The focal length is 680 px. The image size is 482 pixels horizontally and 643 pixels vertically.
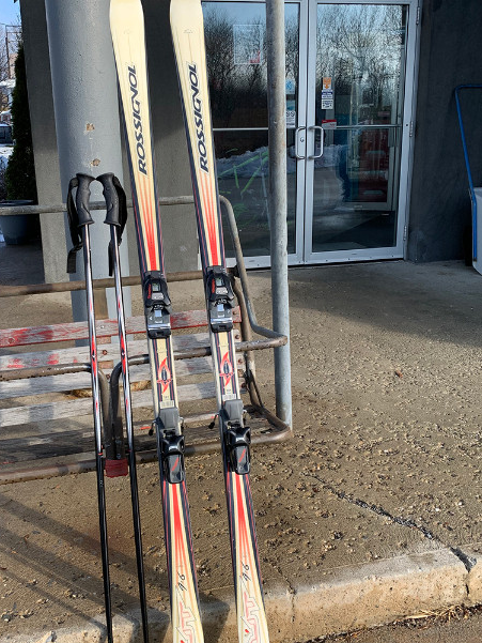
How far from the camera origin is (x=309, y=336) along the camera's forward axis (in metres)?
5.06

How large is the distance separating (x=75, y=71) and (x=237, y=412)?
2197 millimetres

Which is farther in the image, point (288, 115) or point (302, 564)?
point (288, 115)

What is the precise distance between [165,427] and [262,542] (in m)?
0.74

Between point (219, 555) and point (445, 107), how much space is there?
226 inches

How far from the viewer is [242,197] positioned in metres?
6.92

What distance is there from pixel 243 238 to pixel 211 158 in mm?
4461

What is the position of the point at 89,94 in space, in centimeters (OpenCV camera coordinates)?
(-80, -119, 355)

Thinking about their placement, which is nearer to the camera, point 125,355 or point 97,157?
point 125,355

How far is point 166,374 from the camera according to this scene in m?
2.35

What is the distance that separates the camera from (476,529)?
2.76m

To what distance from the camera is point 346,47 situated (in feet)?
22.4

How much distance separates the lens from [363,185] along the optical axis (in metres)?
7.25

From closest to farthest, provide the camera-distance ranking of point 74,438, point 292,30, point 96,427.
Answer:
1. point 96,427
2. point 74,438
3. point 292,30

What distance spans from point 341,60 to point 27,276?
12.6 ft

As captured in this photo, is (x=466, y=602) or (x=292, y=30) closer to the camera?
(x=466, y=602)

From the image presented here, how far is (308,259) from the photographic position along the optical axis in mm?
7237

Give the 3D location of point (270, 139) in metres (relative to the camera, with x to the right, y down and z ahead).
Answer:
(0.13, -0.78, 2.92)

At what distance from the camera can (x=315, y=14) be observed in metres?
6.63

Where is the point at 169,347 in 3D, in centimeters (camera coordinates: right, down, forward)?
(-25, 9, 235)

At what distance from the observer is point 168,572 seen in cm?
226

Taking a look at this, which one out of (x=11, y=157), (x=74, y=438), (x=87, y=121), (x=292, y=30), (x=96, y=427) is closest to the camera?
(x=96, y=427)

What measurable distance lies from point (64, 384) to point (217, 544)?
0.99 metres
